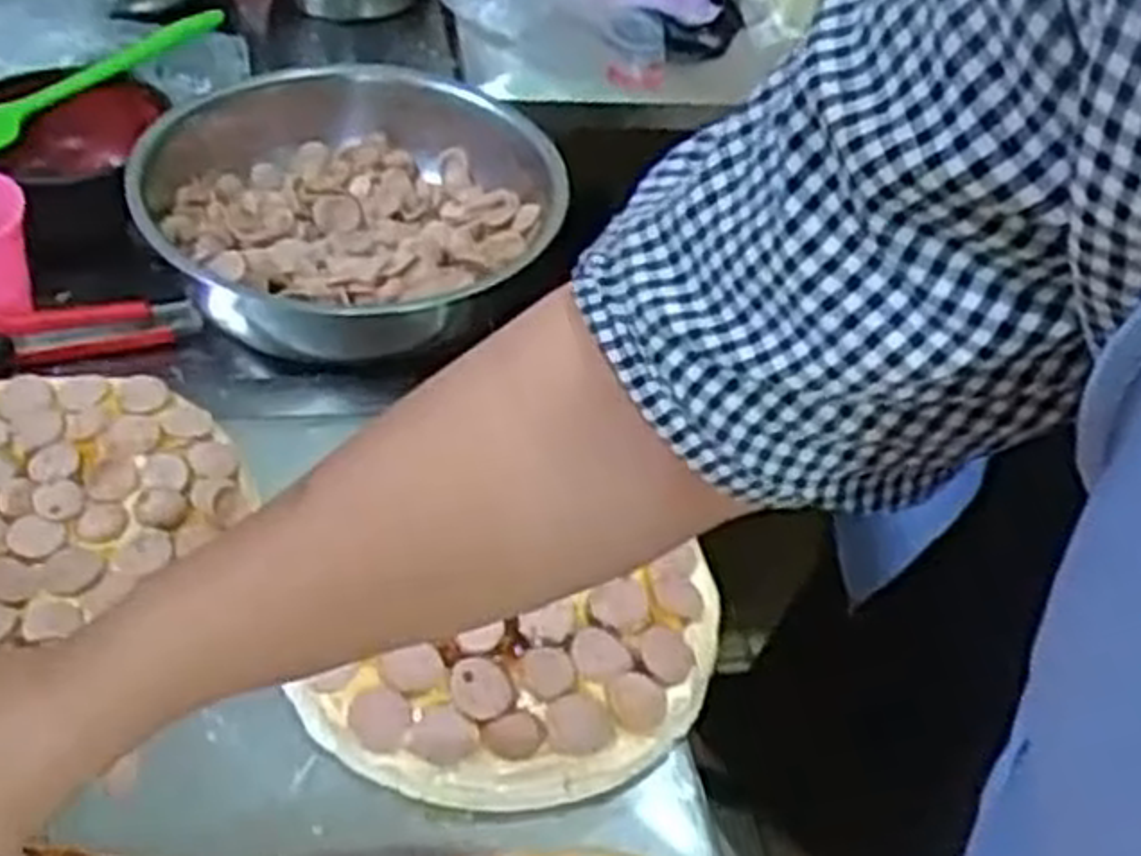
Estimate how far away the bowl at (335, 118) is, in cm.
84.5
